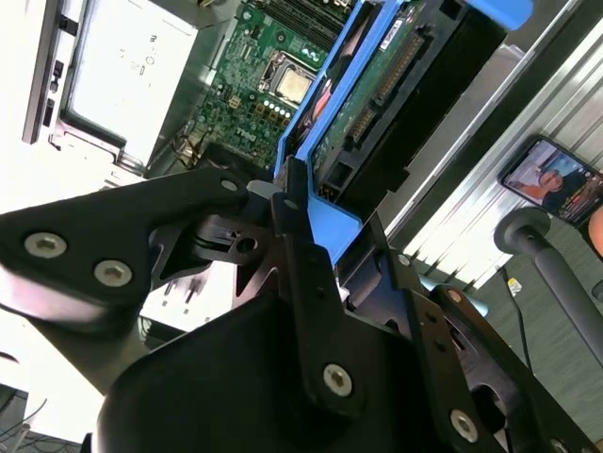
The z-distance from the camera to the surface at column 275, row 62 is 17 in.
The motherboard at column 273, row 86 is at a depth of 17 in.
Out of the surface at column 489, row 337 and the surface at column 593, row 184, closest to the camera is the surface at column 489, row 337.
